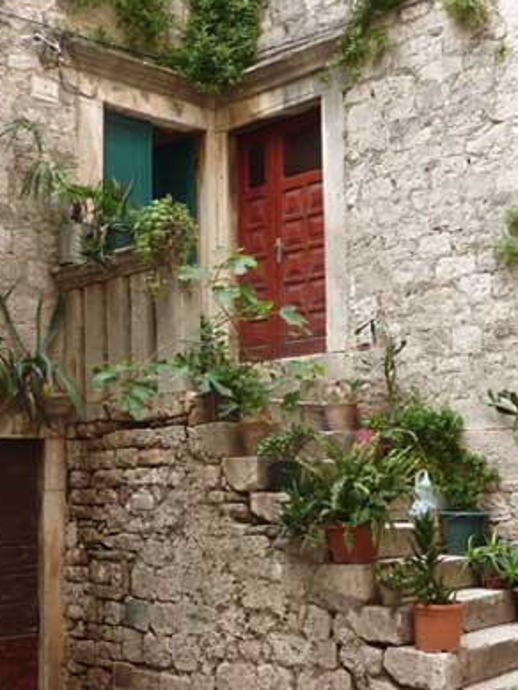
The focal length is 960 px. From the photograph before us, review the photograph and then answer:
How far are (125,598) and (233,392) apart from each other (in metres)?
1.56

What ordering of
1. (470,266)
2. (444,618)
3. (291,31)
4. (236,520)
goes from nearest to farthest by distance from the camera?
(444,618), (236,520), (470,266), (291,31)

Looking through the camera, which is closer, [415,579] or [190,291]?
[415,579]

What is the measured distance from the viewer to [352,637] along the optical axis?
4.54 metres

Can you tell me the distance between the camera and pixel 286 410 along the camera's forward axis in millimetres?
5439

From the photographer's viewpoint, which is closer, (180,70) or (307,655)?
(307,655)

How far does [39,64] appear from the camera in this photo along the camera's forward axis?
22.9 ft

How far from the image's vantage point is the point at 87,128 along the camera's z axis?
285 inches

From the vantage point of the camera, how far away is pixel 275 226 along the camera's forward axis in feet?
25.1

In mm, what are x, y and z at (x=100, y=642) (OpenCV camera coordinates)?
(-1008, 1894, 6034)

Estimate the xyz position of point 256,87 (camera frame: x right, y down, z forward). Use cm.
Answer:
(-2, -204, 776)

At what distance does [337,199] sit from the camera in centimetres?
703

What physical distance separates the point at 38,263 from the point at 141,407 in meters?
1.77

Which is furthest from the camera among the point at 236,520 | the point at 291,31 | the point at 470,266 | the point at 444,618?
the point at 291,31

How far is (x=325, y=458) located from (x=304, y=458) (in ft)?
0.46

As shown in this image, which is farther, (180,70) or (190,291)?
(180,70)

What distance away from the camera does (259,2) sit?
7.79 m

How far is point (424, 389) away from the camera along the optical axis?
6289mm

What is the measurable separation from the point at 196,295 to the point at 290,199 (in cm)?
204

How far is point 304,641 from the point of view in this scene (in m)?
4.74

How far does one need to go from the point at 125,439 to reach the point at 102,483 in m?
0.40

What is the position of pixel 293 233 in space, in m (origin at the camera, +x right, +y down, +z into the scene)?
(0.27, -0.86, 7.48)

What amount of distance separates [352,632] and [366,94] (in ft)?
13.0
